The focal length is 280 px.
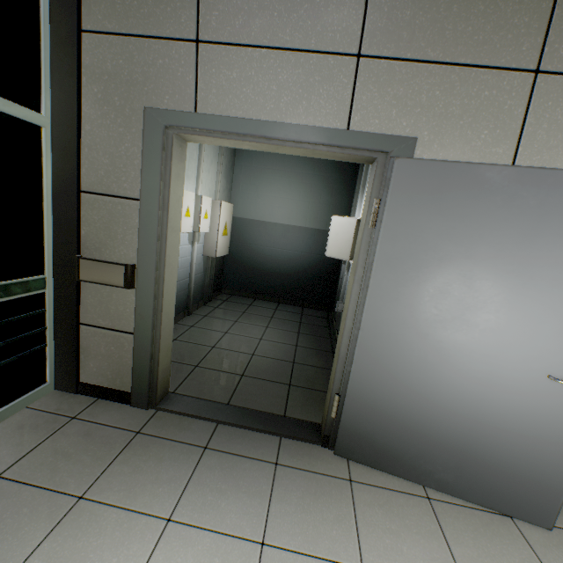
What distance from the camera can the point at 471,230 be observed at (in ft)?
5.17

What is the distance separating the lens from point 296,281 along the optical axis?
5742 mm

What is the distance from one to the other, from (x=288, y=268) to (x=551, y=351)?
4.42m

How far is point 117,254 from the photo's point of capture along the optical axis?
206 centimetres

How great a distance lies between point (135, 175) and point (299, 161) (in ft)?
13.0

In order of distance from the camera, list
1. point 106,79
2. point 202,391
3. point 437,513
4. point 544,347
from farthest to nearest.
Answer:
point 202,391 > point 106,79 > point 437,513 > point 544,347

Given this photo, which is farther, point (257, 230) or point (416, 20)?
point (257, 230)

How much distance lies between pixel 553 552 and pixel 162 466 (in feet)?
7.61

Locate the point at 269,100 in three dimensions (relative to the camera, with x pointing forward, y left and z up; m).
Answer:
(1.76, 0.07, 1.13)

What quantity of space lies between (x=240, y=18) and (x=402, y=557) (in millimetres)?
3144

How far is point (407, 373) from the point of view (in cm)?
179

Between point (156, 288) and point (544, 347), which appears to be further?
point (156, 288)

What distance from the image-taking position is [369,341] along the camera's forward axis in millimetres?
1833

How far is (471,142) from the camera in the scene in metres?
1.67

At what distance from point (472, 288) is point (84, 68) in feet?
9.22

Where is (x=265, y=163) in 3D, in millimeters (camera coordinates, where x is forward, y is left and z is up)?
(5406, 313, 2272)

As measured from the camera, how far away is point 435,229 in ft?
5.34

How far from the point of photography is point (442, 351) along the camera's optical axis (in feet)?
5.62

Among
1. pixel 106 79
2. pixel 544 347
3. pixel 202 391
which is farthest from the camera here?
pixel 202 391

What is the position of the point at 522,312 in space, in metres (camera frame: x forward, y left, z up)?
(1.56, -1.34, -0.17)

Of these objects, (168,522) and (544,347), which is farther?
(544,347)

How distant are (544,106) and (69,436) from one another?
11.7ft

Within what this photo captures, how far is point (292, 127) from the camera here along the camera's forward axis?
1.74 meters
